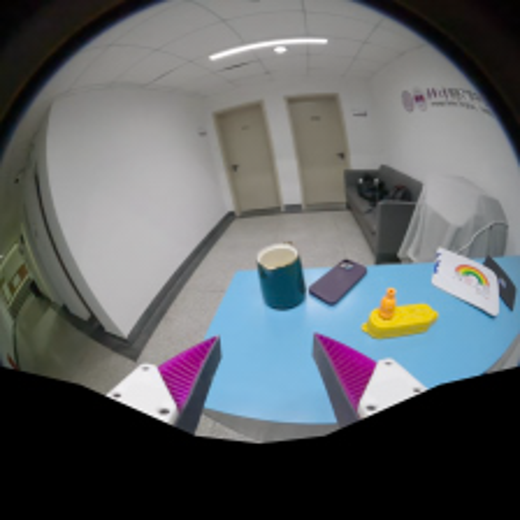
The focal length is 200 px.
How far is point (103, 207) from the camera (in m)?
1.25
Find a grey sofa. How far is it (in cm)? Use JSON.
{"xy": [384, 214], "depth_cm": 149.0}
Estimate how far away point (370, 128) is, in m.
2.52
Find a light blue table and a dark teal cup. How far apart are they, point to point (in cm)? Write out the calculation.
Light blue table: pixel (279, 349), depth ≈ 35.8 cm
Dark teal cup: pixel (279, 275), depth ≈ 39.4 cm
Difference in the image plane ≈ 14.0 cm
Depth difference = 39.4 − 35.8 = 3.6 cm
Distance = √(difference in the image plane² + depth difference²) = √(14.0² + 3.6²) = 14.5 cm
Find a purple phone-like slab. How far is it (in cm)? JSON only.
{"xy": [337, 282], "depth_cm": 46.9}
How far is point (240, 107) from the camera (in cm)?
280.6
